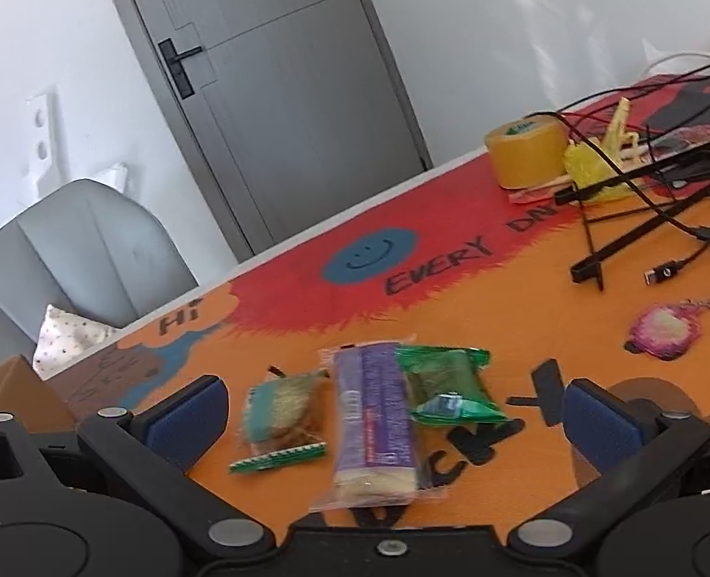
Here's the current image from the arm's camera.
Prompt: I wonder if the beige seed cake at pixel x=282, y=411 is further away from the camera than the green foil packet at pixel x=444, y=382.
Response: Yes

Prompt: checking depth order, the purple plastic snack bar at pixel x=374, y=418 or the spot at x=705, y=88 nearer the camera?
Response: The purple plastic snack bar at pixel x=374, y=418

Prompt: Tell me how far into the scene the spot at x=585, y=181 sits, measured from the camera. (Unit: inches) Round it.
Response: 17 inches

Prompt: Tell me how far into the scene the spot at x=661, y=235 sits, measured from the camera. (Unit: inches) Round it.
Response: 13 inches

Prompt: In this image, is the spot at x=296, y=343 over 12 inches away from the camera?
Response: Yes

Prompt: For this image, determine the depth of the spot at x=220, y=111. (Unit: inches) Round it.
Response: 73 inches

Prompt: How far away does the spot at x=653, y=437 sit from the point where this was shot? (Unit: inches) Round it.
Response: 3 inches

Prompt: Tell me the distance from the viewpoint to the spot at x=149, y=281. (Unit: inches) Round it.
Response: 40 inches

